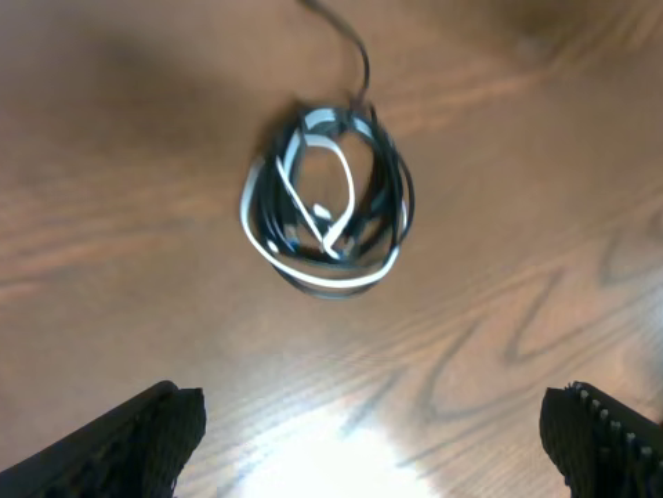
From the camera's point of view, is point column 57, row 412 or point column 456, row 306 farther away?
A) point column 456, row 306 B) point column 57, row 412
A
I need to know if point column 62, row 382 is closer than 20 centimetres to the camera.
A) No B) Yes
A
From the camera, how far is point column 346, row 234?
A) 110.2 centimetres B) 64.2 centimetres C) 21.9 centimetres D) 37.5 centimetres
D
